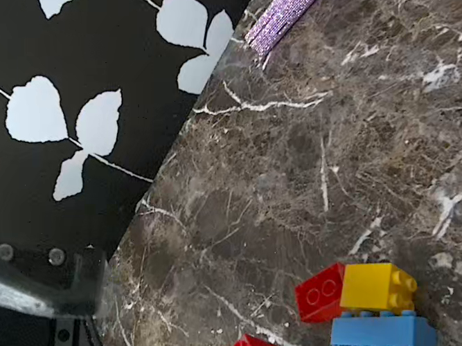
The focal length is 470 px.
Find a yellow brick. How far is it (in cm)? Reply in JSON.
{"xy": [377, 286], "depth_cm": 33.8}
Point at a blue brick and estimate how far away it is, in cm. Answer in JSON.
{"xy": [368, 335], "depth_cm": 32.9}
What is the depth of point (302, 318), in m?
0.391
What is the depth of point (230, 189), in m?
0.583
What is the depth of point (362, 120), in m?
0.453
